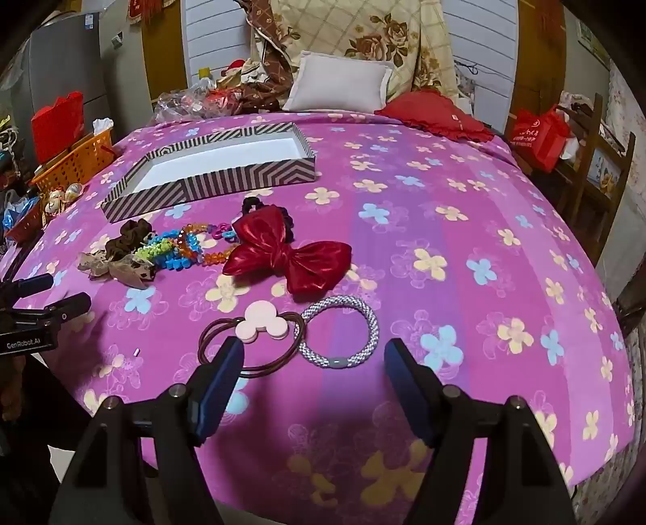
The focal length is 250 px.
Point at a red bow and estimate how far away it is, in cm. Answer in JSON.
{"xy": [288, 253], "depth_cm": 19.8}
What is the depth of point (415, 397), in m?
0.076
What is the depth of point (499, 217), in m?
0.281
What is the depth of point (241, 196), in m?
0.303
